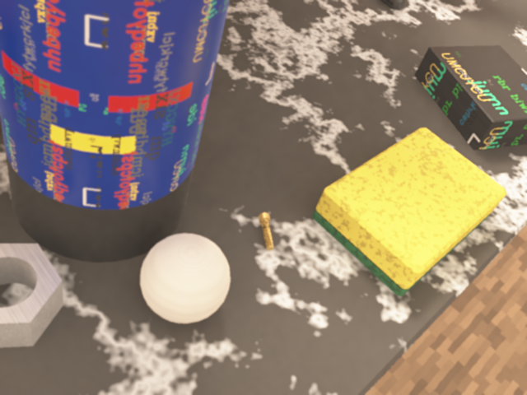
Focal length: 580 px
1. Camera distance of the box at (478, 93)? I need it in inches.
Approx. 16.0 inches
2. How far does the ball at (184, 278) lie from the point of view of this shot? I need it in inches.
Approx. 9.4 inches
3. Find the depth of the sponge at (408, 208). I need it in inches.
Approx. 12.4 inches
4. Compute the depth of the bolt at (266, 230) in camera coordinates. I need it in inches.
Approx. 12.1 inches
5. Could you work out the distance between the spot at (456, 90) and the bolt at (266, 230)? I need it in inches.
Approx. 7.8 inches
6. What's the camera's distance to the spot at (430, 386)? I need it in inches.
Approx. 42.4 inches
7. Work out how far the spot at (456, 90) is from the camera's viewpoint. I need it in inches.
Approx. 16.3 inches
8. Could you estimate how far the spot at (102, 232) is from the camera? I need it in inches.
Approx. 10.2 inches
